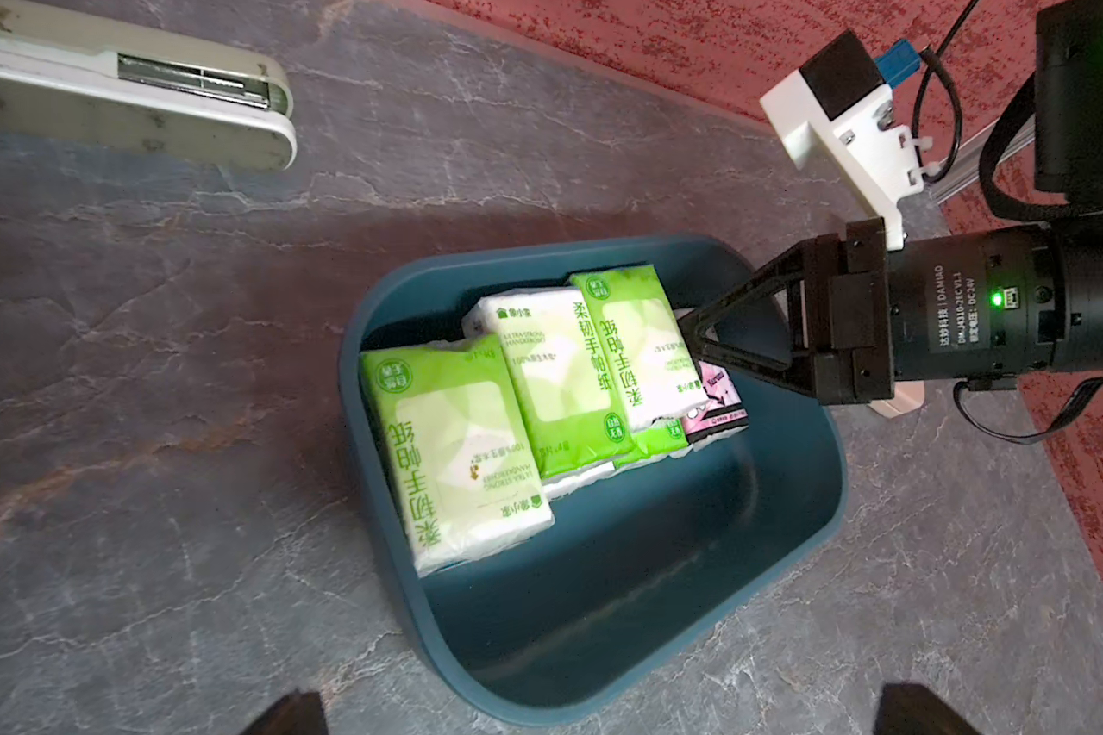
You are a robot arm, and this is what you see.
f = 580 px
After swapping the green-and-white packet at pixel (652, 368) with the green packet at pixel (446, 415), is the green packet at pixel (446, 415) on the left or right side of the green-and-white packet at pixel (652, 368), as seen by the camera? Right
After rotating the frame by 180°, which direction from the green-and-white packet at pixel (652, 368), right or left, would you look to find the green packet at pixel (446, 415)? Right
